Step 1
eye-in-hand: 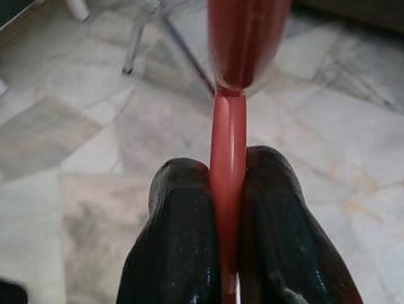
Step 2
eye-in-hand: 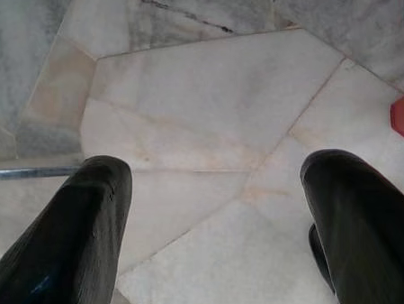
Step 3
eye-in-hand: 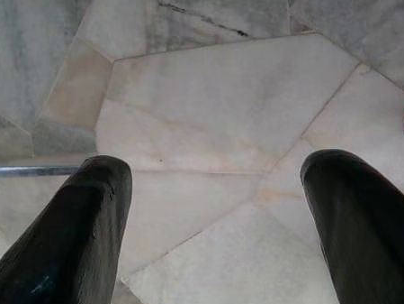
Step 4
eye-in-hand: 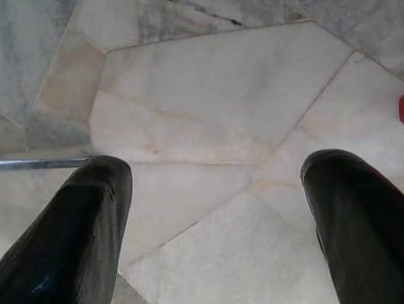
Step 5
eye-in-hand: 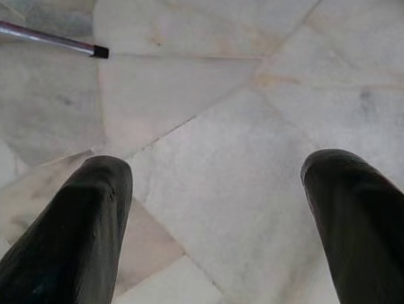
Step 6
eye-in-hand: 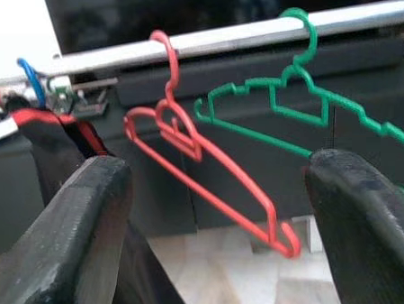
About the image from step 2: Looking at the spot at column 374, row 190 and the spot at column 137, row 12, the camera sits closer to the spot at column 374, row 190.
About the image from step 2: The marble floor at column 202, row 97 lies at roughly 71.0 cm from the camera.
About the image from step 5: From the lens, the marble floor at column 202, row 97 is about 71.8 cm away.
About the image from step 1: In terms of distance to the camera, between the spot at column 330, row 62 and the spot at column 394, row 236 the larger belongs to the spot at column 330, row 62.
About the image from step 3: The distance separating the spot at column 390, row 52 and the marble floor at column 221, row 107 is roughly 31.0 cm.
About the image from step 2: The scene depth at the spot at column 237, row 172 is 69.7 cm.
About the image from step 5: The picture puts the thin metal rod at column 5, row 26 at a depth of 63.9 cm.
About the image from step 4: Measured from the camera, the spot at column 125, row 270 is 78.1 cm away.
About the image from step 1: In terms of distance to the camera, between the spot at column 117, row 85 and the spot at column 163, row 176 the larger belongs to the spot at column 117, row 85.
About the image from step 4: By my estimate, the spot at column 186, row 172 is 73.6 cm from the camera.
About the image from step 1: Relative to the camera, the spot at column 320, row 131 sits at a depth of 92.3 cm.
